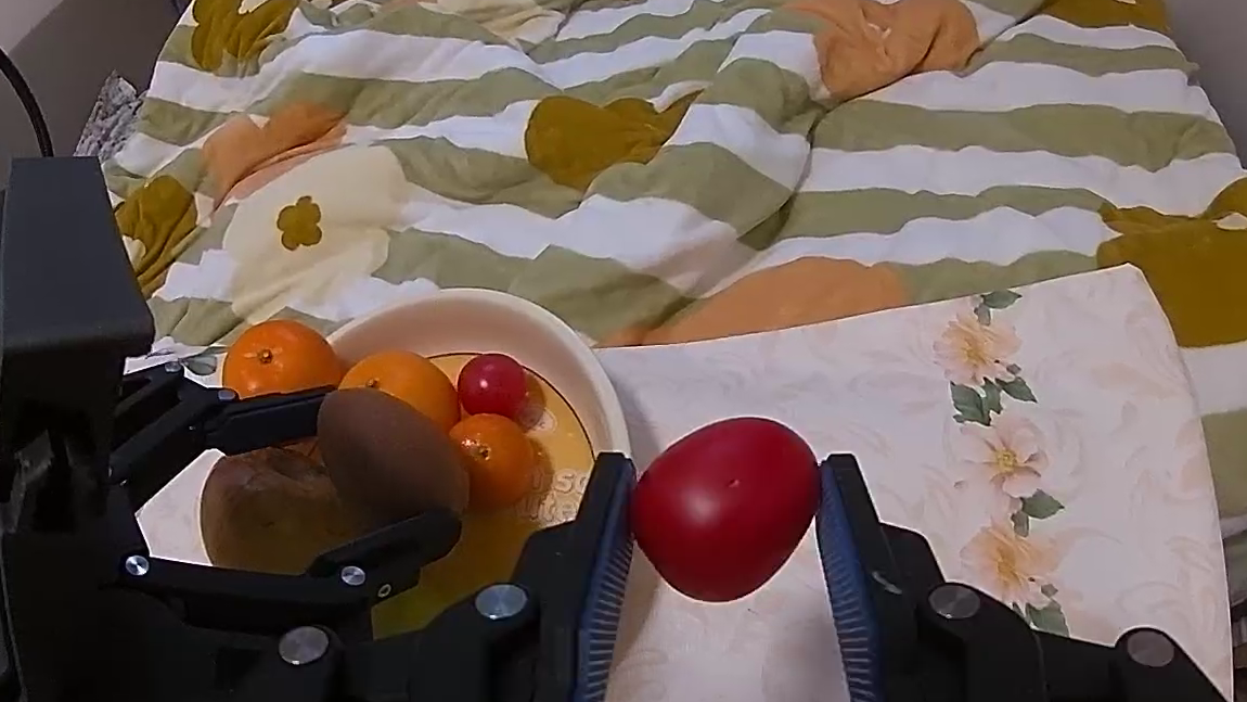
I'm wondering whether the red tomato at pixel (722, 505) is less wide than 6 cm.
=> Yes.
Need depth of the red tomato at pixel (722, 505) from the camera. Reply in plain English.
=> Maybe 10.3 cm.
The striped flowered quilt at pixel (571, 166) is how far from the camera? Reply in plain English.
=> It's roughly 64.7 cm from the lens.
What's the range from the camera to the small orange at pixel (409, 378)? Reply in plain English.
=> The small orange at pixel (409, 378) sits about 25.0 cm away.
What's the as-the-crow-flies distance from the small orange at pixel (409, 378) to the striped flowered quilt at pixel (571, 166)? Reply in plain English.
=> ~43.3 cm
